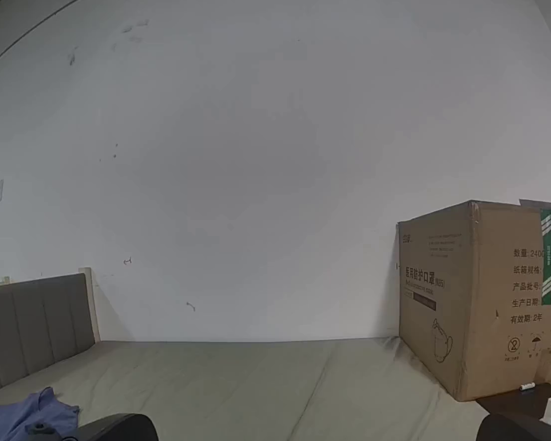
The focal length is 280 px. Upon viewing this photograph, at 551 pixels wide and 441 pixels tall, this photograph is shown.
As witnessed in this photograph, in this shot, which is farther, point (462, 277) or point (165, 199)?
point (165, 199)

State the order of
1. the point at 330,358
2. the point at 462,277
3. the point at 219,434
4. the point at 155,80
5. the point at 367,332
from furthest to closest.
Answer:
1. the point at 155,80
2. the point at 367,332
3. the point at 330,358
4. the point at 462,277
5. the point at 219,434

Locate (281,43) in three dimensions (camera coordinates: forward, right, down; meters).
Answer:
(1.331, 0.001, -0.932)

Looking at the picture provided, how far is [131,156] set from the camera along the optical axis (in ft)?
4.465

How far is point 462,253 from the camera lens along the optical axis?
0.586 meters

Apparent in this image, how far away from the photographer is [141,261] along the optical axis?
129.1 centimetres

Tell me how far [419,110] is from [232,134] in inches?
34.69

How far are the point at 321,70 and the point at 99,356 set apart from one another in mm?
1637

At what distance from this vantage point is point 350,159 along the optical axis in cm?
121.3

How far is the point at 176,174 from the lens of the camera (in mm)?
1314

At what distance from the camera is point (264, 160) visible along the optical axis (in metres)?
1.264

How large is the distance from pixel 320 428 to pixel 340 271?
747mm

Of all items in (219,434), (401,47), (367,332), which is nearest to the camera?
(219,434)

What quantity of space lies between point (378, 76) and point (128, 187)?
1.331 meters

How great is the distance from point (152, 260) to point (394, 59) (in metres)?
1.535

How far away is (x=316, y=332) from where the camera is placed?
114.5 centimetres

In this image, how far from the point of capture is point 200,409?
0.592 meters

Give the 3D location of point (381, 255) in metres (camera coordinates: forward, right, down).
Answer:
(1.153, 0.455, 0.139)

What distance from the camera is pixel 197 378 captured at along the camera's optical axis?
0.788 meters

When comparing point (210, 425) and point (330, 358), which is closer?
point (210, 425)

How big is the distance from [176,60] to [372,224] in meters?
1.362

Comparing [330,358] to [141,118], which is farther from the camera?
[141,118]

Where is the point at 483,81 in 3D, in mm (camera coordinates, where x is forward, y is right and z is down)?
(1157, 1058, -829)
